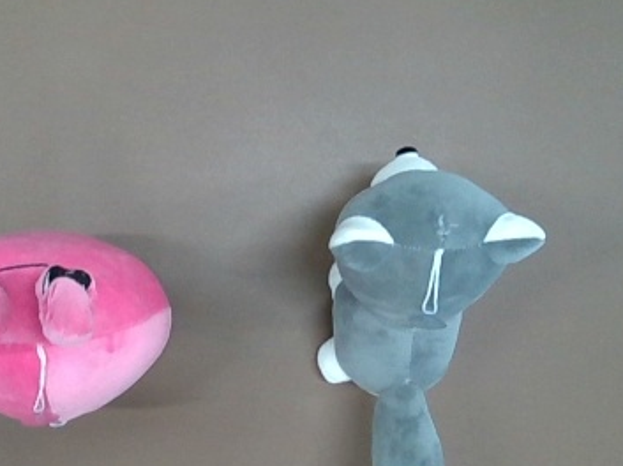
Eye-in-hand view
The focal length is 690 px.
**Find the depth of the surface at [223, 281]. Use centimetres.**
59.6 cm

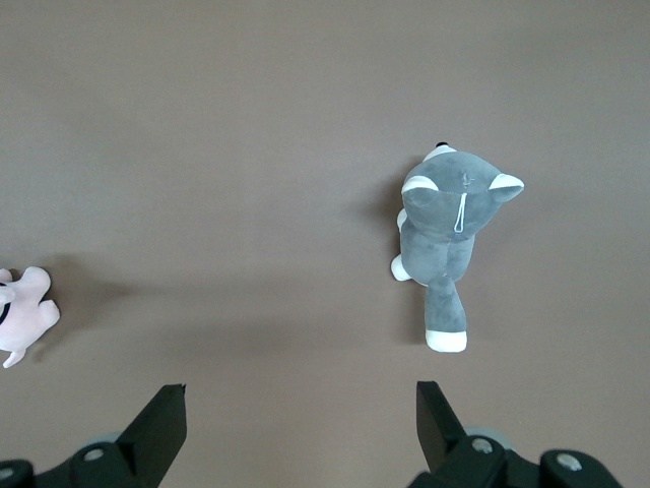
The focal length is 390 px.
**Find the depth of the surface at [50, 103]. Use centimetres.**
58.5 cm

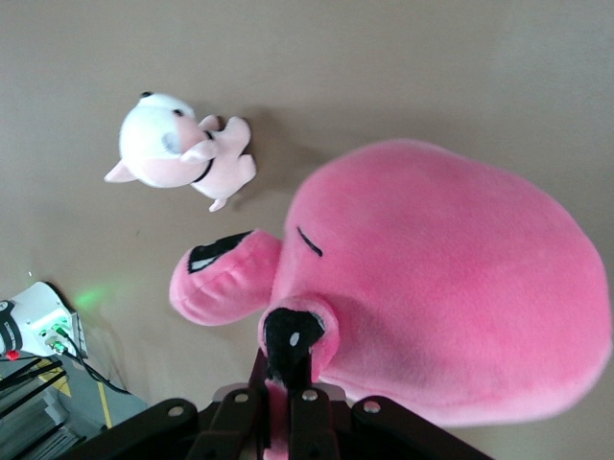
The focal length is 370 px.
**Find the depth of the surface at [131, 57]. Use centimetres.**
59.9 cm

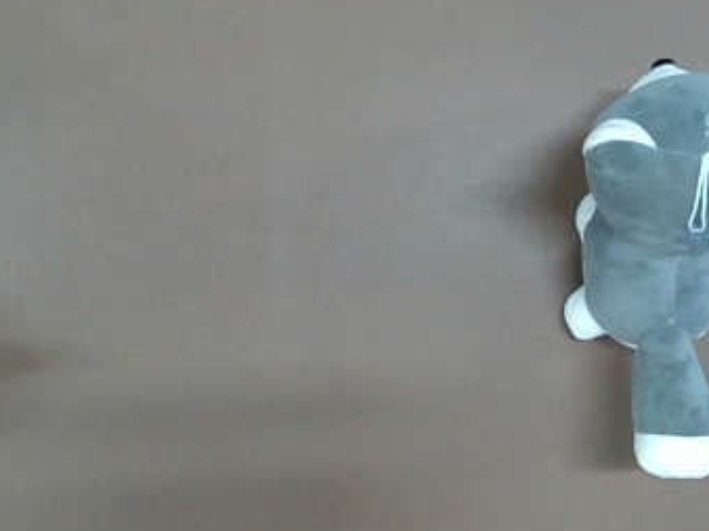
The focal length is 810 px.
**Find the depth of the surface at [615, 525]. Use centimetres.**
61.1 cm

